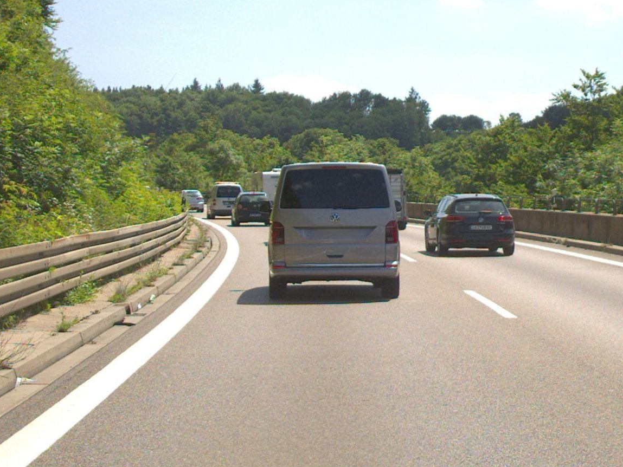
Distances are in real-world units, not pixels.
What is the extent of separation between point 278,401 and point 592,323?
8611 millimetres

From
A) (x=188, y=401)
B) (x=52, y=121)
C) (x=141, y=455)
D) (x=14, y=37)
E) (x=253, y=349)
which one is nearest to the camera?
(x=141, y=455)

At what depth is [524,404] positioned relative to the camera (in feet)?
44.3

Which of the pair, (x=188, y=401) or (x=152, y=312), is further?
(x=152, y=312)

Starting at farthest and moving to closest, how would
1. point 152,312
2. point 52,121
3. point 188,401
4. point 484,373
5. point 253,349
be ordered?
point 52,121 → point 152,312 → point 253,349 → point 484,373 → point 188,401

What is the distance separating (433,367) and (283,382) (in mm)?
1790

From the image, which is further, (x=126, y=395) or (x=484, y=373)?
(x=484, y=373)

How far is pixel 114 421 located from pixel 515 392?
3.27 m

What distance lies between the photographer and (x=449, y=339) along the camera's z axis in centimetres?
1919

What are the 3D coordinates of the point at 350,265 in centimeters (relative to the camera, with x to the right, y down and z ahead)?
(53, 44, 2515)

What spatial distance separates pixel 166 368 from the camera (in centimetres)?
1613

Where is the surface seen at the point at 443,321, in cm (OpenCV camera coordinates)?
(156, 103, 2190)

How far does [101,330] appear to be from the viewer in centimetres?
1905

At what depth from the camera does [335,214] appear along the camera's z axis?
25164 mm

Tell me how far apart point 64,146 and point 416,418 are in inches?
1038

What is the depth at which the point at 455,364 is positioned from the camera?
1637 centimetres

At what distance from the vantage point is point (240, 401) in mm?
13616

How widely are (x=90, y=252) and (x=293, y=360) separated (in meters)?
7.27

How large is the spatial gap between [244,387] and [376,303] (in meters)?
10.8

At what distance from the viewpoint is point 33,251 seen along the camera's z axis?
21439 mm

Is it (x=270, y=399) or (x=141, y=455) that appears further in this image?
(x=270, y=399)

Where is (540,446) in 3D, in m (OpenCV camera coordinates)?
(1.38, 1.28, 11.23)

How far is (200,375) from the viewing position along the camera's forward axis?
15665 mm
